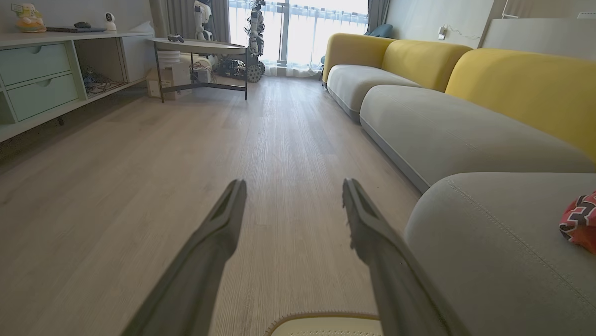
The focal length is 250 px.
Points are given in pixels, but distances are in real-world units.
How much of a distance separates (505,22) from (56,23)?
3.028 m

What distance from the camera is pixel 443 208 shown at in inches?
22.59

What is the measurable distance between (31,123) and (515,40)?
9.140 ft

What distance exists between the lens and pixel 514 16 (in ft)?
5.517

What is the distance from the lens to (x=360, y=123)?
195.3 centimetres

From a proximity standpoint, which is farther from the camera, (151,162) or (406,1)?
(406,1)

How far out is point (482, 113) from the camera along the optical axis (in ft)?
3.723

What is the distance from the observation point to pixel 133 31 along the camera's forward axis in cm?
219.0

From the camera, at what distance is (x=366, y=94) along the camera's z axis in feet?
5.534

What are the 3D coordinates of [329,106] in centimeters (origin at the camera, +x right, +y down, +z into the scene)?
(30.3, -59.0, 233.3)

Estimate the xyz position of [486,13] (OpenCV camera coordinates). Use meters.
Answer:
(1.426, -1.165, 1.719)

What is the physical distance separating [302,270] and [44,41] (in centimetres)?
150.9

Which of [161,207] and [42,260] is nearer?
[42,260]

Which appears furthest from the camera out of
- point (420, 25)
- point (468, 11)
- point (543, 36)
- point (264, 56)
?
point (264, 56)

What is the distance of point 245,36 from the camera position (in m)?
3.351

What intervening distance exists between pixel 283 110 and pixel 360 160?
0.973m

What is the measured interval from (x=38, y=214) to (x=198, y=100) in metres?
1.536

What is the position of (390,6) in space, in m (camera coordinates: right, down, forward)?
(1.321, -2.303, 3.335)

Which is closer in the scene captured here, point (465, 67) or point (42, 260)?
point (42, 260)

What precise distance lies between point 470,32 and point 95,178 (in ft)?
8.705

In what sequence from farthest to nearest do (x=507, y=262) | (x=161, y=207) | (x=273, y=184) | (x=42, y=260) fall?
(x=273, y=184) > (x=161, y=207) > (x=42, y=260) > (x=507, y=262)

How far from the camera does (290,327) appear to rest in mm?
447

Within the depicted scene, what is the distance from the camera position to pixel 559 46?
1240 millimetres
